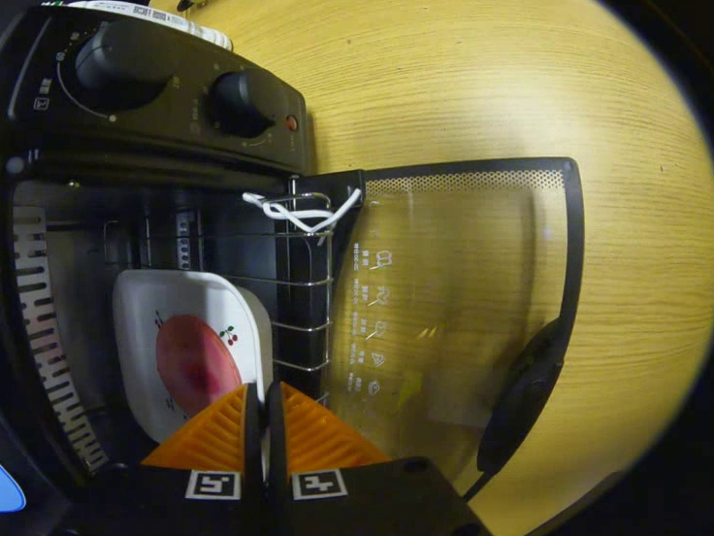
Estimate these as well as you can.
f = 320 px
Q1. Depth check: is point [67, 133] in front of the white square plate at [146, 301] from the camera's point of view? (yes/no)
A1. yes

Q2. Need depth of point [195, 43] from the camera. Answer in a sentence.
A2. The distance from the camera to point [195, 43] is 3.7 inches.

Q3. does point [364, 263] sit closer to the lens than point [243, 85] does
(yes/no)
A3. no

Q4. please estimate depth for point [532, 219]
Answer in a sentence.
A4. Along the camera's viewing axis, point [532, 219] is 6.6 inches out.

Q5. Which of these two is further from the camera: point [334, 447], point [279, 158]? Answer in a sentence.
A5. Of point [334, 447] and point [279, 158], the one farther from the camera is point [279, 158].

